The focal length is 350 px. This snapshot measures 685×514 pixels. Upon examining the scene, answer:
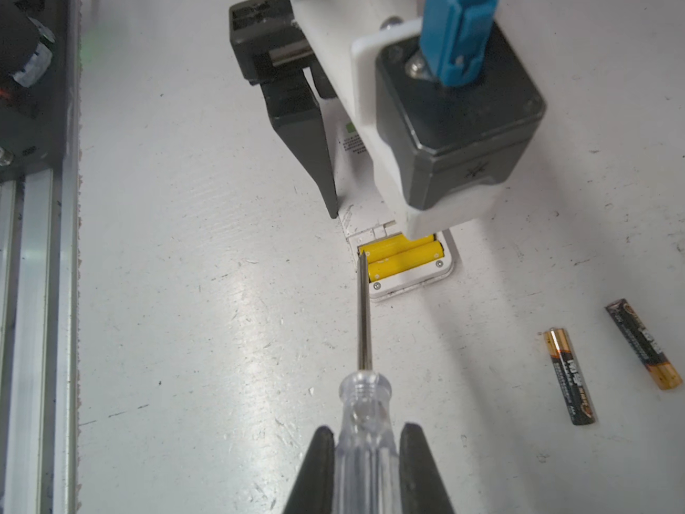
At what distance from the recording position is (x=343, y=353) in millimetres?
198

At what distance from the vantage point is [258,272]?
22.0 centimetres

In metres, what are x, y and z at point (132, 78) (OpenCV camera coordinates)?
(-0.168, -0.135, 0.288)

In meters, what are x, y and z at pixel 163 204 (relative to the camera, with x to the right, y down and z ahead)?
(-0.123, -0.034, 0.247)

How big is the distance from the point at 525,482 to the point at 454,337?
69mm

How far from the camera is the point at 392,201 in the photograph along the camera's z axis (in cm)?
10.0

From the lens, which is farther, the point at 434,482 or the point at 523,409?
the point at 523,409

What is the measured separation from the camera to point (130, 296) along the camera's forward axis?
0.754 feet

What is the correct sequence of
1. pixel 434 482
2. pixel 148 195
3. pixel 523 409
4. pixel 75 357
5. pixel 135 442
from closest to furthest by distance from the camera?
pixel 434 482
pixel 523 409
pixel 135 442
pixel 75 357
pixel 148 195

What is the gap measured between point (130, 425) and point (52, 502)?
53 mm

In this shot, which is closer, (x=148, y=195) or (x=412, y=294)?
(x=412, y=294)

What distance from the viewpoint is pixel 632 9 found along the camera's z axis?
0.780 feet

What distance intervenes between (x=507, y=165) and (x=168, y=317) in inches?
8.22

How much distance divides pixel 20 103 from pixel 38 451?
0.237 metres

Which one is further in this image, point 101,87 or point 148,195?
point 101,87

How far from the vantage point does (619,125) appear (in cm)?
21.3

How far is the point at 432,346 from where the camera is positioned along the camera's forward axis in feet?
0.628

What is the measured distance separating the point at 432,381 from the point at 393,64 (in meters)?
0.153

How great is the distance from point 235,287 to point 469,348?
0.461 feet

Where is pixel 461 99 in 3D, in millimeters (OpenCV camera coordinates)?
(26, -32, 74)

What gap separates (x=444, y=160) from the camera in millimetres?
74

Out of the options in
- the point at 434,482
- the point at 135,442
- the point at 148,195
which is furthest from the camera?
the point at 148,195

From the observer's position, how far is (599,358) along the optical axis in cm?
17.7
